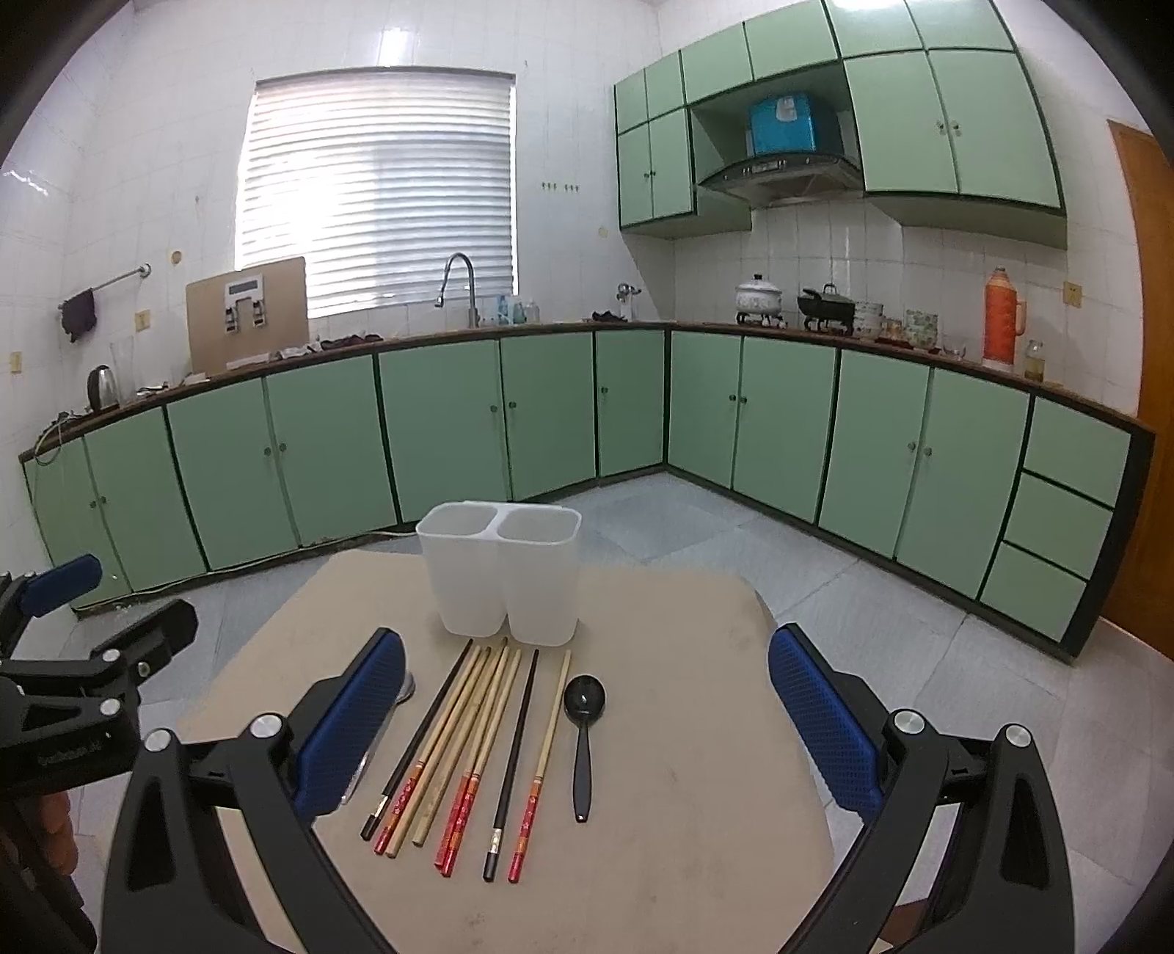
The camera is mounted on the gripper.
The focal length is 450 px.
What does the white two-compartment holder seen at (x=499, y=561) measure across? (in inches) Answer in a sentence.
The white two-compartment holder seen at (x=499, y=561) is roughly 5.5 inches across.
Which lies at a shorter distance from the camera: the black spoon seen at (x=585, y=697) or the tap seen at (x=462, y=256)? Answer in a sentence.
In the comparison between the black spoon seen at (x=585, y=697) and the tap seen at (x=462, y=256), the closer to the camera is the black spoon.
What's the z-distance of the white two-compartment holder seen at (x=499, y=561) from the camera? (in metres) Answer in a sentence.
The z-distance from the camera to the white two-compartment holder seen at (x=499, y=561) is 0.387 metres.
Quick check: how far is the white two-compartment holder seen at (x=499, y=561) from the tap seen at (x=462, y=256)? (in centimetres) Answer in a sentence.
Measured in 3D, the distance from the white two-compartment holder seen at (x=499, y=561) to the tap seen at (x=462, y=256) is 185.6 centimetres.
